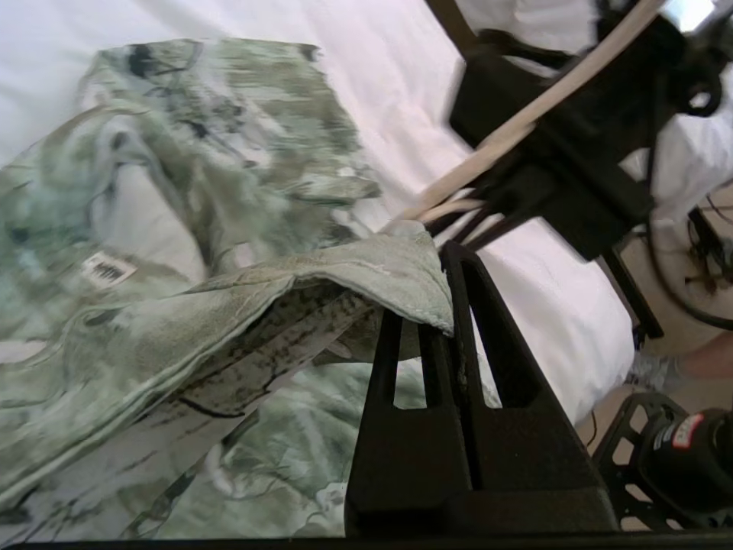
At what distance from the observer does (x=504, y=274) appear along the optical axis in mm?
488

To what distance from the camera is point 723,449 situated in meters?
0.404

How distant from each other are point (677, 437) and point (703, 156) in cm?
63.4

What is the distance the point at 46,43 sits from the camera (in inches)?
14.99

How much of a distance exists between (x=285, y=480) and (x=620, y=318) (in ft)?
1.398

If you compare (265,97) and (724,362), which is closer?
(265,97)

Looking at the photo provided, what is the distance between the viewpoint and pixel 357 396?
394mm

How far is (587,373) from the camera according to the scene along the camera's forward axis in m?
0.513

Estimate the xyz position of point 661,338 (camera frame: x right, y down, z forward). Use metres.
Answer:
(0.850, 0.183, 1.366)

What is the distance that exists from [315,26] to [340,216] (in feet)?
0.737

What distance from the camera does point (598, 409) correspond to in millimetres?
545

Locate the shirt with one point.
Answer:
[171, 228]

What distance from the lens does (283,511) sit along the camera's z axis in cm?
36.2

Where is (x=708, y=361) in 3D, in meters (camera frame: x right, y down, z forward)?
(0.836, 0.211, 1.149)

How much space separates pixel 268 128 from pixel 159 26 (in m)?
0.129

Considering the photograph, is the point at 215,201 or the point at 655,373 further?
the point at 655,373

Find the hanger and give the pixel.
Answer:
(537, 114)

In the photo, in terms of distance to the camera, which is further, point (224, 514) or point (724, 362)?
point (724, 362)

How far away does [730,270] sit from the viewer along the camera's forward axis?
1.544 m
